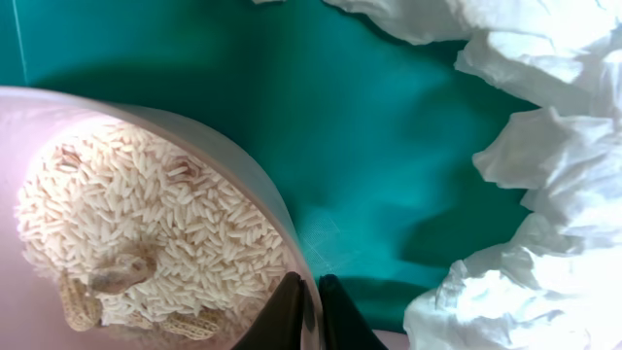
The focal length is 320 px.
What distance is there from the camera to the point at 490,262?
84mm

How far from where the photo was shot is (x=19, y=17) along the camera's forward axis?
92 mm

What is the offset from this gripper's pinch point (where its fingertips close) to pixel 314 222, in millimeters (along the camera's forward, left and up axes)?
(23, -2, 17)

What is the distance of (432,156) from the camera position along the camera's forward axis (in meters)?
0.11

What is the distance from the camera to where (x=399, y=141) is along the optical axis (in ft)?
0.35

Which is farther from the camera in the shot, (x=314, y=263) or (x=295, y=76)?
(x=314, y=263)

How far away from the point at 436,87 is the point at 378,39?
24 millimetres

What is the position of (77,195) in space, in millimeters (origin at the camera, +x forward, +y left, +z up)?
(98, 74, -6)

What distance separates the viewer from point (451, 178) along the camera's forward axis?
11.2 centimetres

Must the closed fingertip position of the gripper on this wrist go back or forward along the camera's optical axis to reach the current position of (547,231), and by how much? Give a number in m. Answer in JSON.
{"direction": "back", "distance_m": 0.028}

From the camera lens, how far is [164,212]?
0.323 ft

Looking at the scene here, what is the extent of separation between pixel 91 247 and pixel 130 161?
0.109 feet

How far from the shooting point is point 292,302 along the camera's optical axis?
0.07 meters

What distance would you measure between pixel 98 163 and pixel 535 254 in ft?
0.40

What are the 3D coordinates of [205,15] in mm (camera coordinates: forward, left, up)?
(92, 31, 47)

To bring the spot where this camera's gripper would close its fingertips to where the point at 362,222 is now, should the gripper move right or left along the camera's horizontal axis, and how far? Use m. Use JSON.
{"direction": "right", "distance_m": 0.020}

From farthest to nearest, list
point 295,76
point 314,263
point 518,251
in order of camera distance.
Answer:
point 314,263 > point 295,76 > point 518,251

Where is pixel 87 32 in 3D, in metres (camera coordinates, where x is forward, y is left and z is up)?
(0.093, 0.067, 0.043)

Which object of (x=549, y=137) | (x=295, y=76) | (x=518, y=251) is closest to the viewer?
(x=549, y=137)

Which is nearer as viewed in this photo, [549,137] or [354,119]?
[549,137]

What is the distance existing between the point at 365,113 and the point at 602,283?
0.07 m

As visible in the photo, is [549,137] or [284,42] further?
[284,42]

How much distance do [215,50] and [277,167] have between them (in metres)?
0.04

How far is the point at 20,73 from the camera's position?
0.10 m

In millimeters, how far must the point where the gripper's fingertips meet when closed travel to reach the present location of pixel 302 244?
26

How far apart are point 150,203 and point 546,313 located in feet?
0.38

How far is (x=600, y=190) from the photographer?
0.167ft
